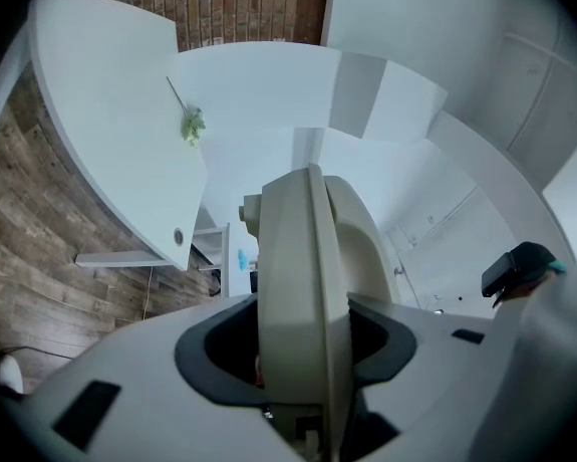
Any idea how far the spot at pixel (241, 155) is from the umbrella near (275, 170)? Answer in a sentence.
I don't see the umbrella anywhere in the frame.
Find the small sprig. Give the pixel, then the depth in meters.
(192, 125), 0.475 m
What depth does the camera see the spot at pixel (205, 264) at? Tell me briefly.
Looks like 2.223 m.
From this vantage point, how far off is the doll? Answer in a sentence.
I don't see the doll anywhere in the frame.
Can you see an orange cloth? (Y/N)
N
